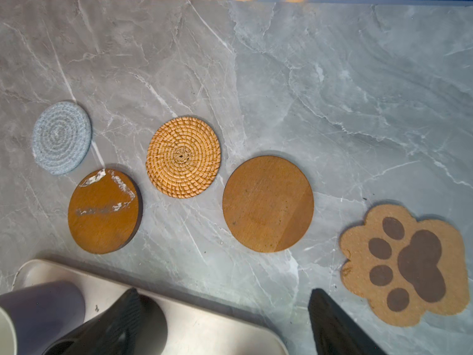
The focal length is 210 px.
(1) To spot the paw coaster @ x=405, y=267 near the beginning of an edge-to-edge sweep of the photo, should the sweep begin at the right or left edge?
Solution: right
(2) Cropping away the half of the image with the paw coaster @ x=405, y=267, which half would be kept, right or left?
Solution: left
